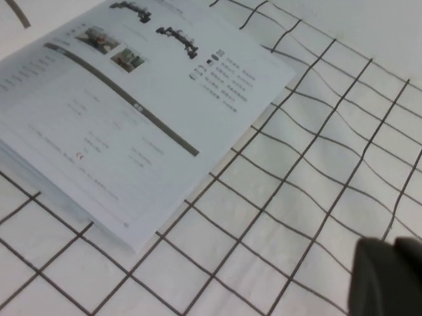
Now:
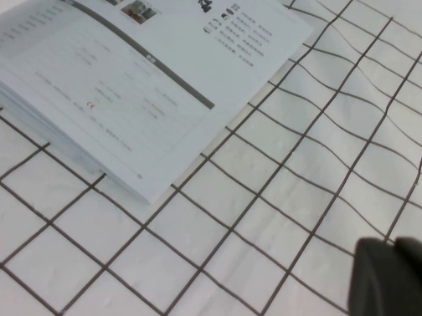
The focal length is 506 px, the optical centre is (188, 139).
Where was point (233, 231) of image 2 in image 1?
[214, 277]
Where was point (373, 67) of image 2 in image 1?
[352, 110]
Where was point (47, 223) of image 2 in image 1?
[36, 273]
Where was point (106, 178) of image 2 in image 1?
[94, 227]
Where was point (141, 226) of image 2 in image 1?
[127, 274]
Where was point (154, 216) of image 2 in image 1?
[139, 263]
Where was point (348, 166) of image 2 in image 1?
[326, 211]
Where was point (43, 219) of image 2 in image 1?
[33, 269]
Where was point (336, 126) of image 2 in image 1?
[315, 171]
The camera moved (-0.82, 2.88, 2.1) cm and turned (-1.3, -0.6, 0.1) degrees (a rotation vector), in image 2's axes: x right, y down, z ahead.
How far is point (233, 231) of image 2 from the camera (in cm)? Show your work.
In image 1: (214, 277)
Lens distortion: small
With the camera's turn undone = (214, 277) rotated by (1.3, 0.6, -0.1) degrees = (219, 265)
Disparity in y = 265 - 231 = 34 px
Pixels from centre = 265 - 139 = 126 px
Depth = (focal length × move down - pixels from centre × move ahead) / disparity = (506 × 2.88 - 126 × 2.1) / 34 = (1457.28 - 264.6) / 34 = 1192.68 / 34 = 35.1 cm
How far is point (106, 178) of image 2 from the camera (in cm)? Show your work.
In image 1: (94, 227)
Lens distortion: small
With the camera's turn undone = (94, 227) rotated by (1.3, 0.6, -0.1) degrees = (100, 215)
Disparity in y = 215 - 178 = 37 px
Pixels from centre = 215 - 139 = 76 px
Depth = (focal length × move down - pixels from centre × move ahead) / disparity = (506 × 2.88 - 76 × 2.1) / 37 = (1457.28 - 159.6) / 37 = 1297.68 / 37 = 35.1 cm
